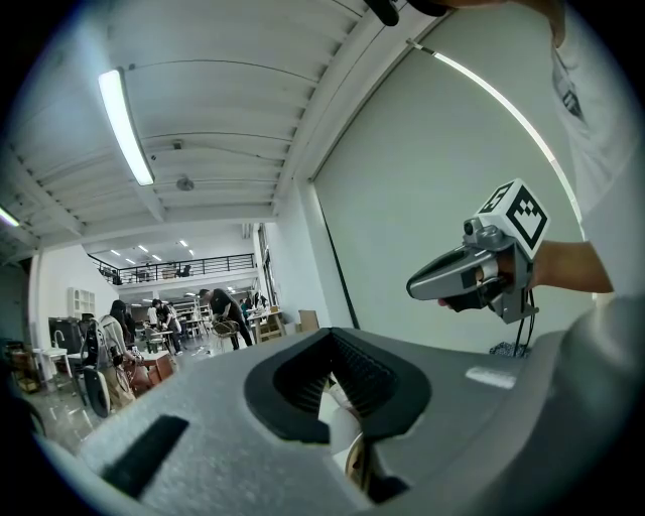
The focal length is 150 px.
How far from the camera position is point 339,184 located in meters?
1.479

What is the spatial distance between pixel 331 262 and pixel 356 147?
3.827 feet

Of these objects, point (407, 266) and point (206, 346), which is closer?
point (407, 266)

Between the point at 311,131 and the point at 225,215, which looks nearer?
the point at 311,131

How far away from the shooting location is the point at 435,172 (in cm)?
72.2

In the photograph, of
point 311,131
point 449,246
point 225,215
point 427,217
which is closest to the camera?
point 449,246

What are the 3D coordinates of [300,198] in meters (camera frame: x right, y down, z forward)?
(-0.314, -0.688, 1.742)

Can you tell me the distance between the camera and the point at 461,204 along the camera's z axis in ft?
2.114

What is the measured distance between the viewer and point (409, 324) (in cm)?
100.5

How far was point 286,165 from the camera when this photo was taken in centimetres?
177.6

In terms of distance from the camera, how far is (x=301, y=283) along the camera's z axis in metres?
1.972

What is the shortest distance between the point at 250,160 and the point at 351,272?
1.807m

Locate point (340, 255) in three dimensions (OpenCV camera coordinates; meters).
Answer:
(0.141, 0.001, 1.630)

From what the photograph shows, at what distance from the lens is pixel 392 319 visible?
1141 mm

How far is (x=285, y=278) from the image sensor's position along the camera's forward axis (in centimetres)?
263.6

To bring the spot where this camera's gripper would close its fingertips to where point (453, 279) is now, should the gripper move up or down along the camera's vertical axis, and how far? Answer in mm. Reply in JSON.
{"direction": "up", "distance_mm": 26}

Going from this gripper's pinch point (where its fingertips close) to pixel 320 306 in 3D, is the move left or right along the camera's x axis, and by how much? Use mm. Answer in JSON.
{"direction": "left", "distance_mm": 73}

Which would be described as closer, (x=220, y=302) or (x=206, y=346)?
(x=220, y=302)

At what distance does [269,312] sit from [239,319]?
1000mm

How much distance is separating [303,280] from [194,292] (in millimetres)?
4510

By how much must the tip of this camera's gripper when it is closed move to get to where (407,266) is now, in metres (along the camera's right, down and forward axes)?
(0.554, 0.025, 0.880)

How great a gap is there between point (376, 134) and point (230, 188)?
204.5cm

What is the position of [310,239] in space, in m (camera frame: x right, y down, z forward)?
(-0.174, -0.174, 1.628)

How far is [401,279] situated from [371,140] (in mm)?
1136

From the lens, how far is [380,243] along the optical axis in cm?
116.5

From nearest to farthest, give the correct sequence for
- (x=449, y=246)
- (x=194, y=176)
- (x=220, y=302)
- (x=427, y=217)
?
(x=449, y=246), (x=427, y=217), (x=194, y=176), (x=220, y=302)

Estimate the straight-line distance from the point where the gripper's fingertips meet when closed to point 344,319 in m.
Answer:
1.529
